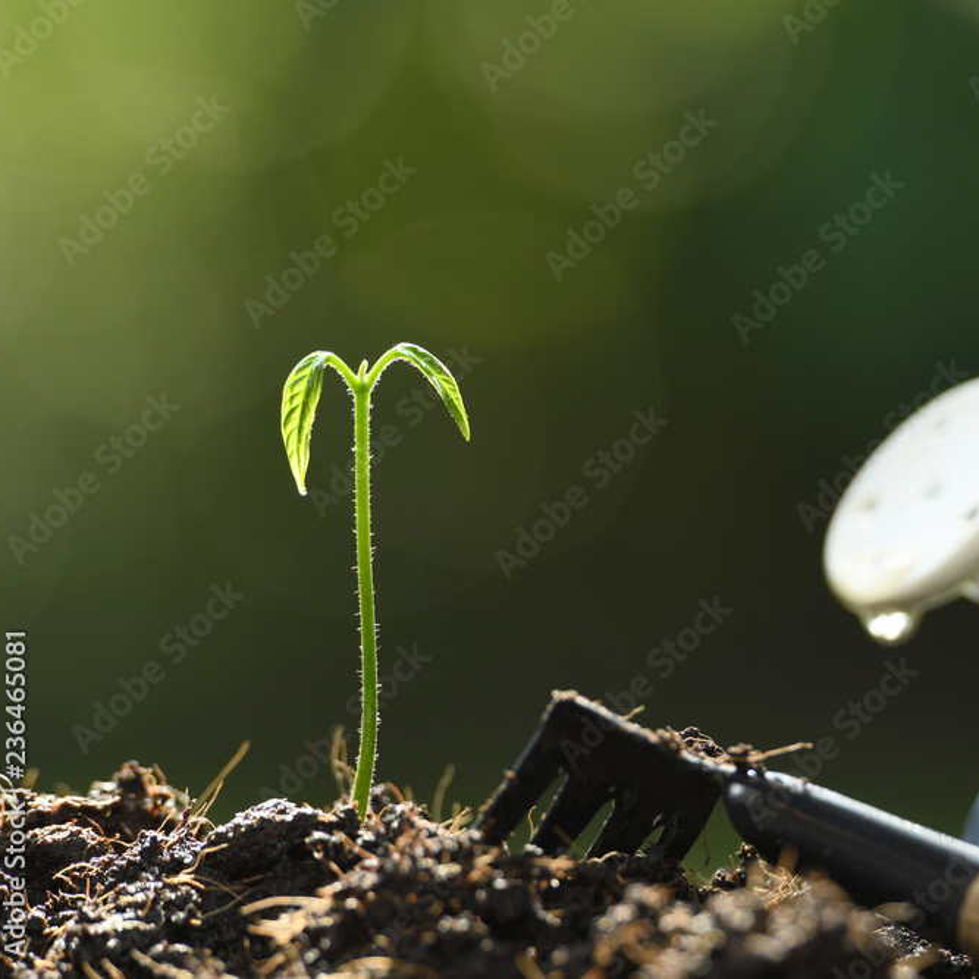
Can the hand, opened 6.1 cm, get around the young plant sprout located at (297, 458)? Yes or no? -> yes
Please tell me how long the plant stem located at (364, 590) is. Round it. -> 8 cm
